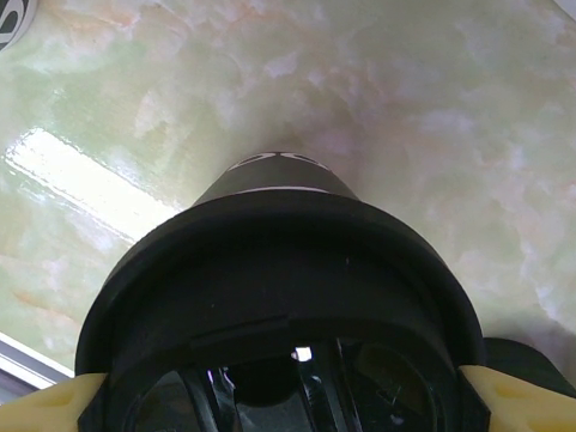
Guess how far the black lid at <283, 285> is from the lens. 80 millimeters
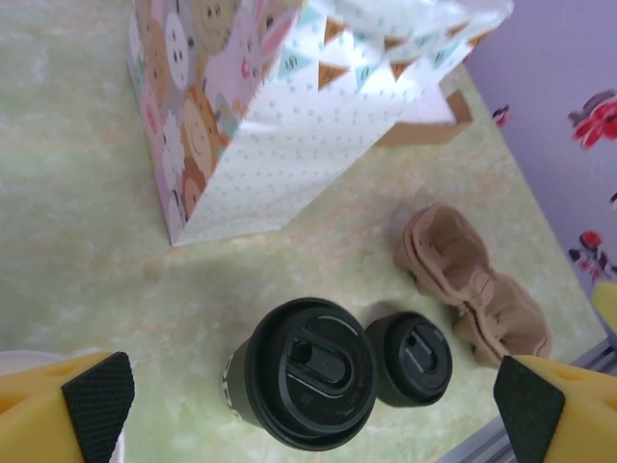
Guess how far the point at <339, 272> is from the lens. 406 millimeters
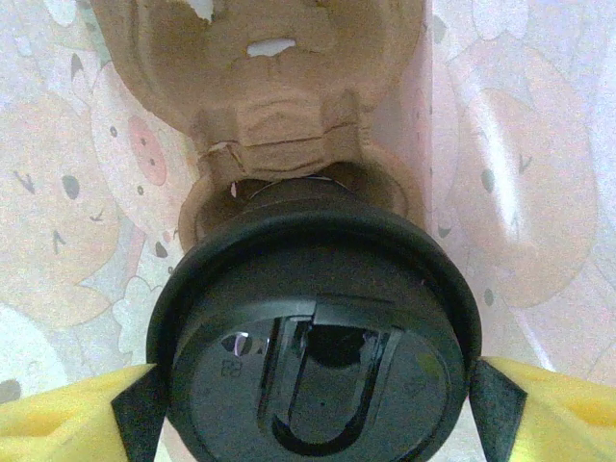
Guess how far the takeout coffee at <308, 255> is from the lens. 86 millimeters
